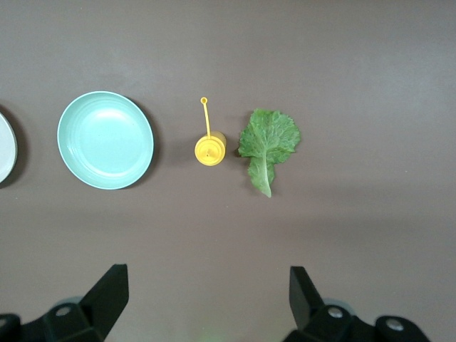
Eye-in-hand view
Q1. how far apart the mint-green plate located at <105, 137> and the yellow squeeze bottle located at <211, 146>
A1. 28.0 cm

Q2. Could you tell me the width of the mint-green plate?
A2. 19.5 cm

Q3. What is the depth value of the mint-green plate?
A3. 57.6 cm

